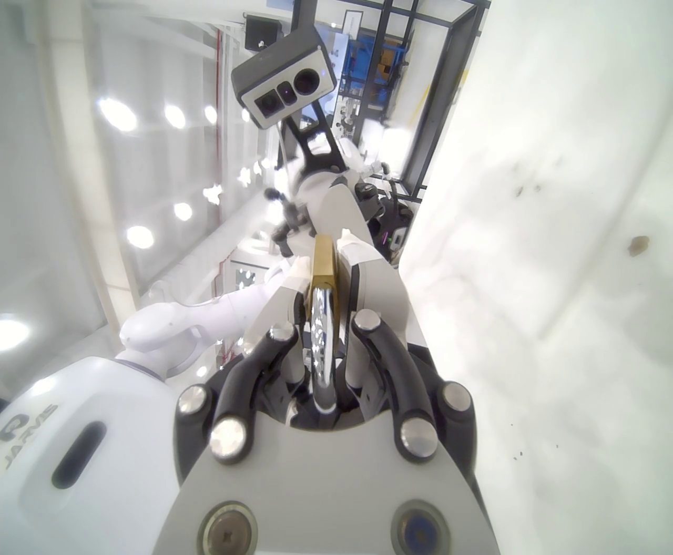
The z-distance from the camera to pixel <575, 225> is 18.8 cm.
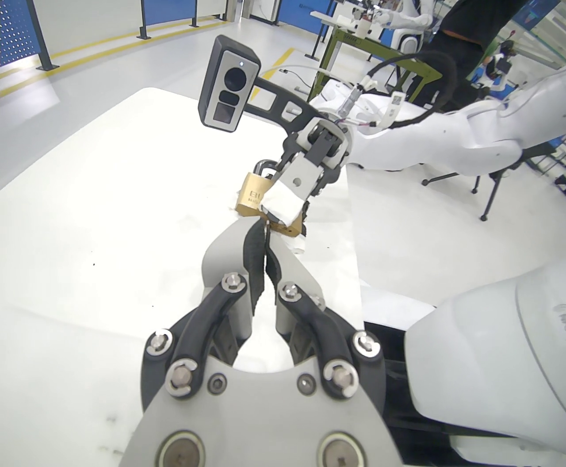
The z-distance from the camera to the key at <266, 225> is 12.9 cm.
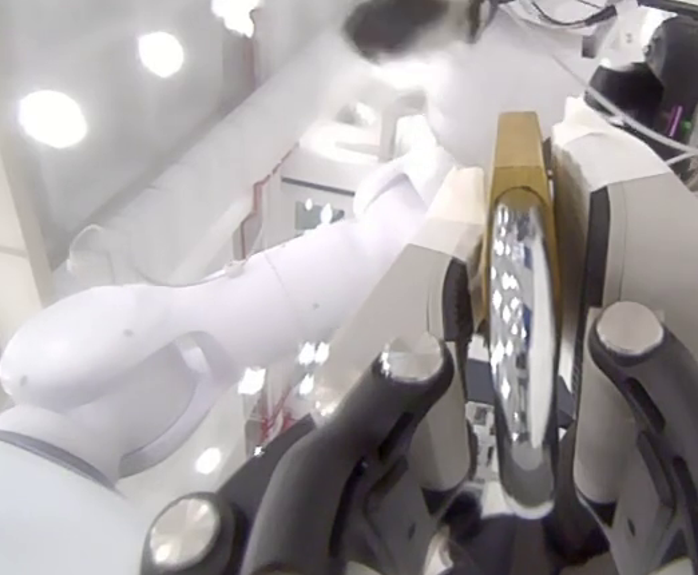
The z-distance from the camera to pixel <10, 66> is 378.9 cm.
